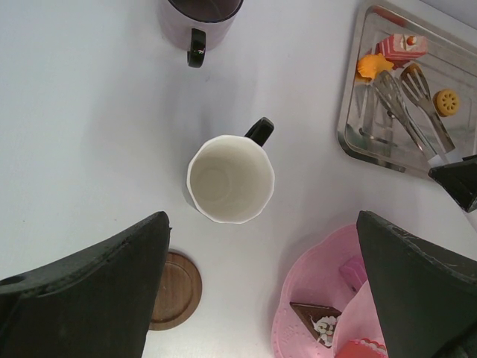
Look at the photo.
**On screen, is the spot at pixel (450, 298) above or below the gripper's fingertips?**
below

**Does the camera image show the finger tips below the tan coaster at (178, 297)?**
no

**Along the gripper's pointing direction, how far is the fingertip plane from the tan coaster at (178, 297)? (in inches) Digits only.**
2.1

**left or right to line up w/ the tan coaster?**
left

